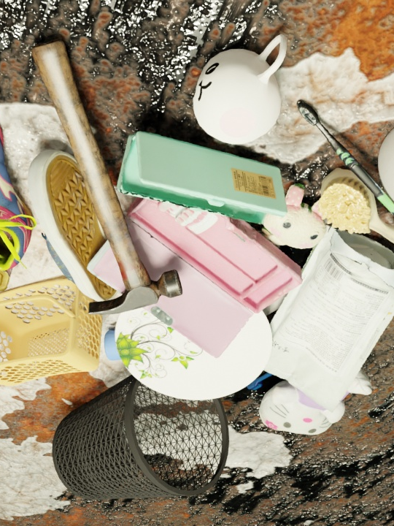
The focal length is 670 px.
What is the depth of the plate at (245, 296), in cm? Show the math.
Edge pixels: (203, 275), (298, 277)
Physical span across the line of sight ~ 13.5 cm
Span in the image = sqrt((298 - 203)**2 + (277 - 275)**2) = 95 px
Distance = focal length * physical span / span in the image = 670 * 13.5 / 95 = 95.2 cm
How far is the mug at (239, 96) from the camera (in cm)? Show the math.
Edge pixels: (239, 49), (239, 145)
Physical span across the line of sight ~ 9.7 cm
Span in the image = 145 - 49 = 96 px
Distance = focal length * physical span / span in the image = 670 * 9.7 / 96 = 67.7 cm
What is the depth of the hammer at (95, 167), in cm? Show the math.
Edge pixels: (60, 41), (119, 313)
Physical span across the line of sight ~ 31.5 cm
Span in the image = sqrt((119 - 60)**2 + (313 - 41)**2) = 278 px
Distance = focal length * physical span / span in the image = 670 * 31.5 / 278 = 75.9 cm
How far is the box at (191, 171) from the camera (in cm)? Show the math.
Edge pixels: (121, 160), (285, 198)
Physical span across the line of sight ~ 18.5 cm
Span in the image = sqrt((285 - 121)**2 + (198 - 160)**2) = 168 px
Distance = focal length * physical span / span in the image = 670 * 18.5 / 168 = 73.8 cm
